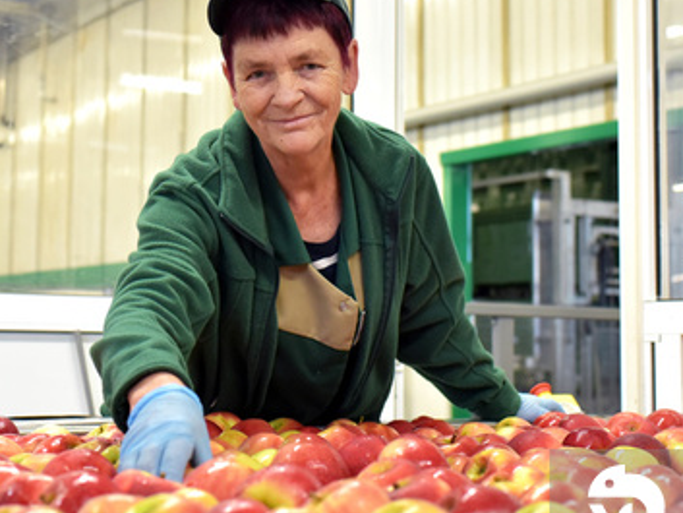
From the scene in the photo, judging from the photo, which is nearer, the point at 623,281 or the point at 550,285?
the point at 623,281

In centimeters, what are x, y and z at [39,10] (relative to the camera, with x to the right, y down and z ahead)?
(-100, -81, 369)

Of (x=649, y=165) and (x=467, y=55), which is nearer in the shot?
(x=649, y=165)

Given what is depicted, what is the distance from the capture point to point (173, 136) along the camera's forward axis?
4.04m

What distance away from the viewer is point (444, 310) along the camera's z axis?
217 centimetres

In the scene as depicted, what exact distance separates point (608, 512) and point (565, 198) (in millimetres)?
6692

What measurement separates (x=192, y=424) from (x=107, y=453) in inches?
7.8

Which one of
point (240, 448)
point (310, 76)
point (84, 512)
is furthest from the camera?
point (310, 76)

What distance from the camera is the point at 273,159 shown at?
1958 mm

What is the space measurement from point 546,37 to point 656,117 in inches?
124

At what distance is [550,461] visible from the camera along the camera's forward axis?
1282mm

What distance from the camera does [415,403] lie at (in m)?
4.89

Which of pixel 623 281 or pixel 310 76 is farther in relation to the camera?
pixel 623 281

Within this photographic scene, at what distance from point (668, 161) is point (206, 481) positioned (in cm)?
259

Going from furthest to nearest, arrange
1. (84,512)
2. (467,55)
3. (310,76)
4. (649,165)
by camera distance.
(467,55) > (649,165) > (310,76) > (84,512)

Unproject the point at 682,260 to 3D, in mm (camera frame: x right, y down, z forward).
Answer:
(983, 9, 3404)

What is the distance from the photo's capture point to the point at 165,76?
4036mm

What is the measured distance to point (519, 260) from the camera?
25.2 ft

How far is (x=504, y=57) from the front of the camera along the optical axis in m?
6.77

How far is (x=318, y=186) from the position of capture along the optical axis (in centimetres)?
202

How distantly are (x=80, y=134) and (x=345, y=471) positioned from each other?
2.72m

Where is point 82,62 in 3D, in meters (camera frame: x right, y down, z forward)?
(-0.88, -0.66, 3.79)

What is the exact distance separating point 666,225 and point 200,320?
6.75 feet
